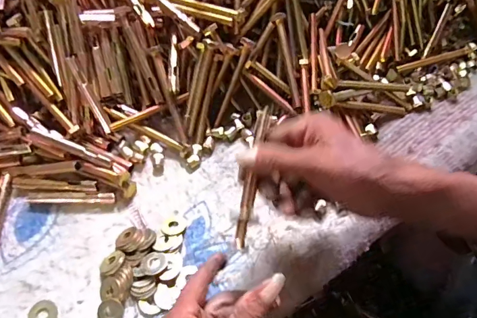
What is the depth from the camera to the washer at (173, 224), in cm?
40.5
